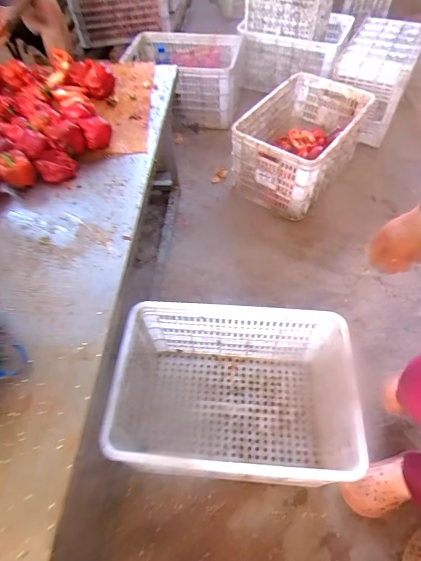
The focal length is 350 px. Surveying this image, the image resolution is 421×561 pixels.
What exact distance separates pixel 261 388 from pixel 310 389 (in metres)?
0.146

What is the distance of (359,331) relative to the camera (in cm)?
113.4

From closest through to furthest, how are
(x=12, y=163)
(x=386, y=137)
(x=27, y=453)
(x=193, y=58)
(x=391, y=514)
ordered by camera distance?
(x=27, y=453), (x=391, y=514), (x=12, y=163), (x=386, y=137), (x=193, y=58)

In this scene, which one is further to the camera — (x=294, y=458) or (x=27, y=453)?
(x=294, y=458)

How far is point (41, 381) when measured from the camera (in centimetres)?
66.8

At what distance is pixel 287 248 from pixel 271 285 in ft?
0.616

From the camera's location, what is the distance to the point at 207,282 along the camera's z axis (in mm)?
1270

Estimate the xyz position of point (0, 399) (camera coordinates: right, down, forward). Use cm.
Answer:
(-39.2, 22.3, 64.6)

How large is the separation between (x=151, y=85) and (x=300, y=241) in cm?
83.6

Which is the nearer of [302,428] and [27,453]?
[27,453]

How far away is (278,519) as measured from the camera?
870 millimetres

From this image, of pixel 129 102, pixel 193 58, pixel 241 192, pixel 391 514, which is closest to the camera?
pixel 391 514

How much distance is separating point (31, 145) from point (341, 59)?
52.79 inches

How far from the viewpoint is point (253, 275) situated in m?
1.302

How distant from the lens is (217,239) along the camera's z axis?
1.394 m

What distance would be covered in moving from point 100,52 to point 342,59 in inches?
61.84

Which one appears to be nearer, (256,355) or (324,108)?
(256,355)

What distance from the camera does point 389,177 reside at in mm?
1668

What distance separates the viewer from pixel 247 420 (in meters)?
0.985

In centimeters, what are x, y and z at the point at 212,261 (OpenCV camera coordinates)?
(0.8, -7.4, 132.3)

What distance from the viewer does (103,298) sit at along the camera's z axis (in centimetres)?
77.8

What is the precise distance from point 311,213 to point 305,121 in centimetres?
54.7

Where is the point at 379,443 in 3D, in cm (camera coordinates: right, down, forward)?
(48.2, 46.5, 98.5)
